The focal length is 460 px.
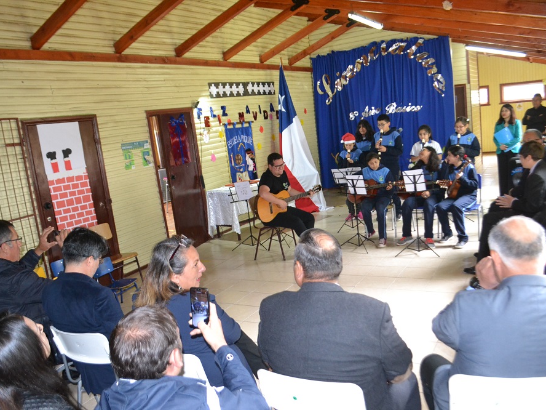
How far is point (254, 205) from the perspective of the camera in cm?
660

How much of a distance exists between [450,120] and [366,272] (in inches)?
238

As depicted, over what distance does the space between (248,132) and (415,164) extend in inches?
146

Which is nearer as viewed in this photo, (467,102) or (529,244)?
(529,244)

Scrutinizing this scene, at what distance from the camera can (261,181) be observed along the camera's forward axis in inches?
251

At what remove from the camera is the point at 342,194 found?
11072 millimetres

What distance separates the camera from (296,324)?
1.95 m

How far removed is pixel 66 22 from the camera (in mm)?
5573

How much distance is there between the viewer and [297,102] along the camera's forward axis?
11127 millimetres

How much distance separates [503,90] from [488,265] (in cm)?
1599

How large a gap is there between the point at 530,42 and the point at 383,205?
3.42 meters

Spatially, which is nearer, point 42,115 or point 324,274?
point 324,274

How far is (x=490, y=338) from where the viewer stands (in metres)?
1.76

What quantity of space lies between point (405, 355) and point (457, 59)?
32.8 feet

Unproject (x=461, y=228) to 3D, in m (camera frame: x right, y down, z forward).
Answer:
(2.43, 0.30, 6.00)

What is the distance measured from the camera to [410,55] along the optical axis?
10.3 meters

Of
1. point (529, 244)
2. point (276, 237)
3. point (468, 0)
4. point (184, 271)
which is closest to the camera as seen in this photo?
point (529, 244)

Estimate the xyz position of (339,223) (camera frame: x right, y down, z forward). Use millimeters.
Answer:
(1172, 319, 8159)

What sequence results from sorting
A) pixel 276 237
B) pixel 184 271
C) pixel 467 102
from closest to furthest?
pixel 184 271
pixel 276 237
pixel 467 102

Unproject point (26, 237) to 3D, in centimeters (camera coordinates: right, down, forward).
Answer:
(-286, 38, 532)

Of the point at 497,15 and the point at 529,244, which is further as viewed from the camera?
the point at 497,15

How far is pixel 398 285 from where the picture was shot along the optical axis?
16.2 feet

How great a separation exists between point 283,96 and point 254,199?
360 centimetres
